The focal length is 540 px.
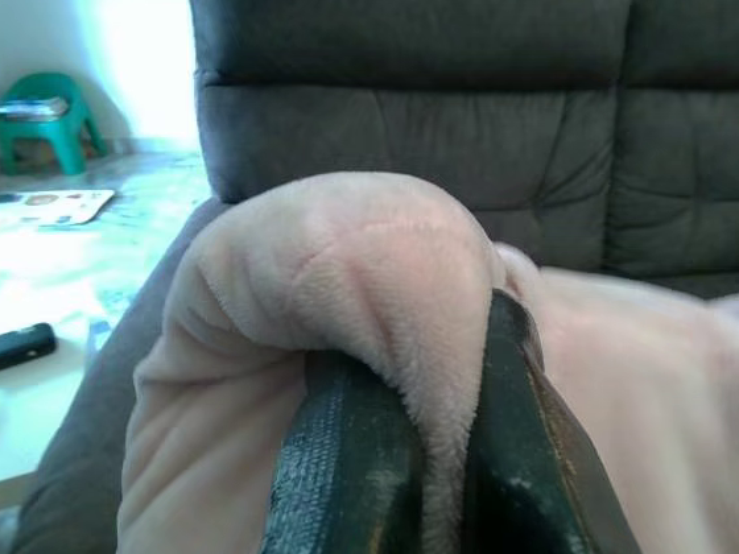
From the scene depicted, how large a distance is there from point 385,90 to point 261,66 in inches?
7.60

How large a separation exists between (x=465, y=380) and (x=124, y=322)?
585mm

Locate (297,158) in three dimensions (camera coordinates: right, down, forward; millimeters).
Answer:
(-111, -182, 819)

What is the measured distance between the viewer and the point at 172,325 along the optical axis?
10.9 centimetres

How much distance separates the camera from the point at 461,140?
0.84 metres

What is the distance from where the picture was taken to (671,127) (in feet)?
2.91

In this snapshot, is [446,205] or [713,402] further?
[713,402]

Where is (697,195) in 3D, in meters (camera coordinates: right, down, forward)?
(0.560, -0.139, 0.899)

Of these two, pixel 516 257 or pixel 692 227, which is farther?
pixel 692 227

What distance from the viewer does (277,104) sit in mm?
822

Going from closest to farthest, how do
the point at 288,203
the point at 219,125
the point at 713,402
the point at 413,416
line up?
the point at 413,416 < the point at 288,203 < the point at 713,402 < the point at 219,125

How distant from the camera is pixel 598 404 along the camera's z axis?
0.333ft

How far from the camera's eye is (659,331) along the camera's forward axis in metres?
0.12

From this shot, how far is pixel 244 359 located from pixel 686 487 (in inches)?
3.28

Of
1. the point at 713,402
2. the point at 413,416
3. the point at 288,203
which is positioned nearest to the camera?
the point at 413,416

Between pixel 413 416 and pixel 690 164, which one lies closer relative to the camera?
pixel 413 416

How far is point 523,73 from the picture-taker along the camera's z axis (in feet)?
2.78

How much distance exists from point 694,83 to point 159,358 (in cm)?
102.3

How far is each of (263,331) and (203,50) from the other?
857mm

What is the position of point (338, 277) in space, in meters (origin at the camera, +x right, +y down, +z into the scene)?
(-0.004, 0.000, 0.066)

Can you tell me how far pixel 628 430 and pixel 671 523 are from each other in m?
0.02

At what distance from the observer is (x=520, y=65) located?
0.84m

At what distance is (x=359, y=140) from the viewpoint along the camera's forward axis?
82.8 cm
